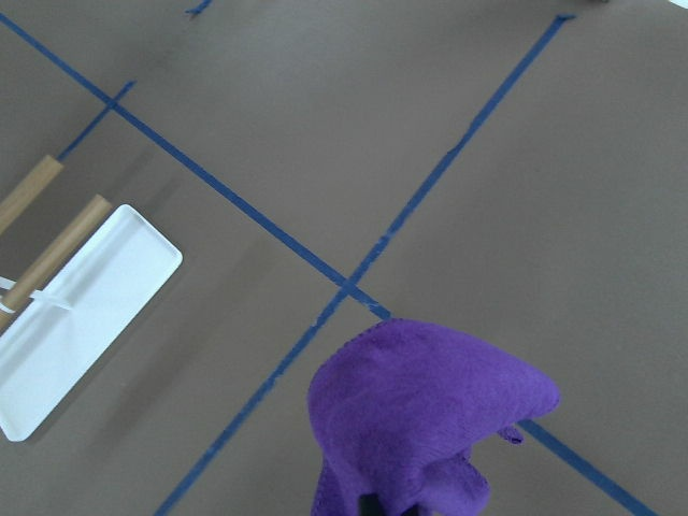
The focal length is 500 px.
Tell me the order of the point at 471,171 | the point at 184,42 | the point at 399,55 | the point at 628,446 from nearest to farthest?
the point at 628,446 < the point at 471,171 < the point at 399,55 < the point at 184,42

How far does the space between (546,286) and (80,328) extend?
1.495ft

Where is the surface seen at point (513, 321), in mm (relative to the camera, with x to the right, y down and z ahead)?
(137, 53, 405)

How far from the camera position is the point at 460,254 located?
0.437m

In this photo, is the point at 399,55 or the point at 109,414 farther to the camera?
the point at 399,55

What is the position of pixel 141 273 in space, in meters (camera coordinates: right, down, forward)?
(-0.213, 0.018, 0.520)

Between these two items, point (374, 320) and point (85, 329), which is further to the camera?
point (85, 329)

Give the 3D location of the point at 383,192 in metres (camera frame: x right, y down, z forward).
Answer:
(0.036, -0.061, 0.479)

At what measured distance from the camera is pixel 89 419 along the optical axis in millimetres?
475

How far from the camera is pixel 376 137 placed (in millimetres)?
504

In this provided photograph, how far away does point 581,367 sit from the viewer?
38.0 centimetres

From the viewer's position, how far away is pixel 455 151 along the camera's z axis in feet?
1.558

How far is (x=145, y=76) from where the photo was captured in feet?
2.057

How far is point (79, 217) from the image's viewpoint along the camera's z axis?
0.427 m

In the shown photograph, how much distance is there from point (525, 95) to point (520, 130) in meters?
0.040

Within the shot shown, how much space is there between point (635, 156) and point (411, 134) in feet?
0.654

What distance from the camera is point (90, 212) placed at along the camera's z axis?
42.6cm

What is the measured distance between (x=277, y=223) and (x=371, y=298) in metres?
0.127

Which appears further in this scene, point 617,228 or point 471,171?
point 471,171

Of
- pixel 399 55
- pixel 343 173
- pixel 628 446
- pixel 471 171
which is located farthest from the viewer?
pixel 399 55

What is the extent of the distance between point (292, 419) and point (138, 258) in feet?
0.805

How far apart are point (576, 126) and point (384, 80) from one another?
7.77 inches

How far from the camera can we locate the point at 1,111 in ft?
2.232
